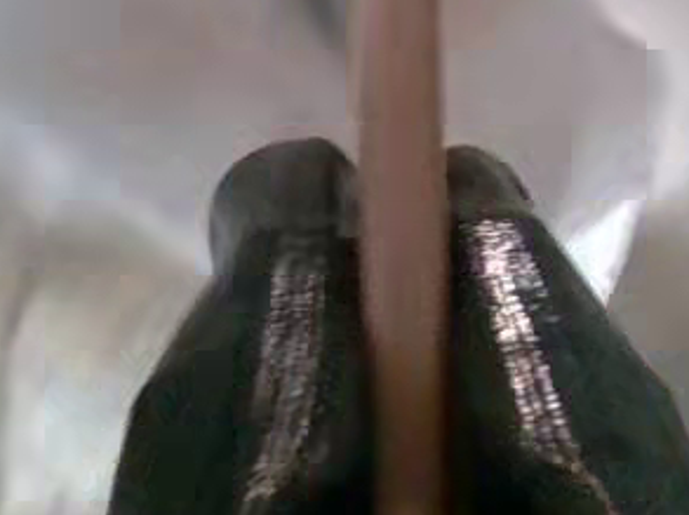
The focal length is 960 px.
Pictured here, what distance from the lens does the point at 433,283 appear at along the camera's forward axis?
6.8cm

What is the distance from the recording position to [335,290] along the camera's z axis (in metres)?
0.07

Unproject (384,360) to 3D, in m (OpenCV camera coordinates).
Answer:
(0.003, 0.007, 0.068)

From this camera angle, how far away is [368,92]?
69 mm

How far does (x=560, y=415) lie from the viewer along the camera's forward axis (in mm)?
60

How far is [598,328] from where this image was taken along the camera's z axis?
6.4 centimetres

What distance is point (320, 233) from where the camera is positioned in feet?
0.23

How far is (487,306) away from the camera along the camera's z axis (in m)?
0.07

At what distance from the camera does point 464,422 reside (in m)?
0.06

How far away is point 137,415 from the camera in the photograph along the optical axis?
62mm
